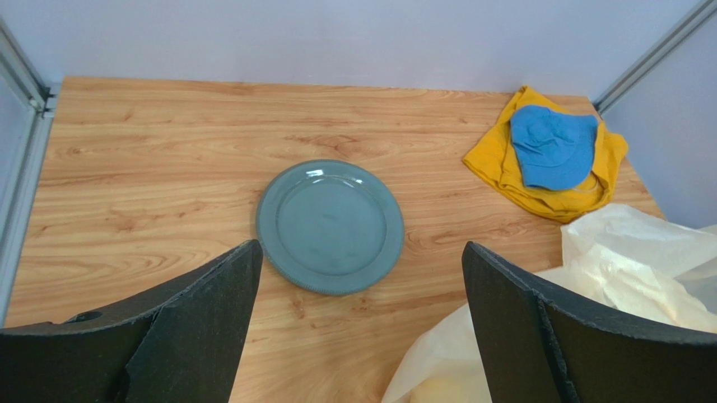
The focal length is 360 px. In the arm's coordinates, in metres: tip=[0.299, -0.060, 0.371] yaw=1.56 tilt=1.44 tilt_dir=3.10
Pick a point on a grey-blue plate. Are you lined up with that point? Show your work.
Grey-blue plate: at (329, 220)
Going straight down, the gripper lands at: (296, 373)
Gap right in the image ≈ 0.027 m
Gap up in the image ≈ 0.214 m
Image right, in the arm's axes = (cos(yaw), sin(yaw)) = (cos(1.56), sin(1.56)) = (0.011, 1.000)
Image up, in the arm's axes = (-sin(yaw), cos(yaw)) = (-1.000, 0.011)
Move = gap right · image right + gap up · image up = 0.027 · (0.011, 1.000) + 0.214 · (-1.000, 0.011) = (-0.214, 0.029) m
Goal = tip + move = (0.299, -0.060) + (-0.214, 0.029) = (0.085, -0.031) m
Distance to move = √((-0.214)² + 0.029²) = 0.216 m
Lined up (within 0.02 m)? 0.216 ≥ 0.02, so no
